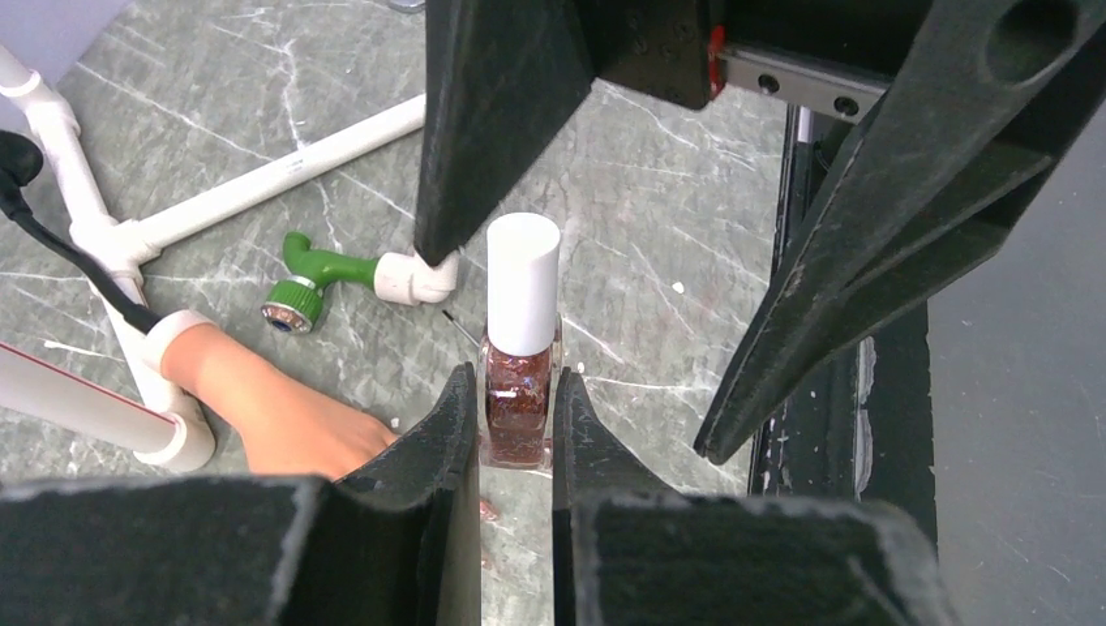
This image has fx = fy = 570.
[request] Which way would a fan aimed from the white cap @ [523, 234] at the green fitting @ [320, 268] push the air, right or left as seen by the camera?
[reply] Left
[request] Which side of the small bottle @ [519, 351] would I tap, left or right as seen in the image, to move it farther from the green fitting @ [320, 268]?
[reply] Left
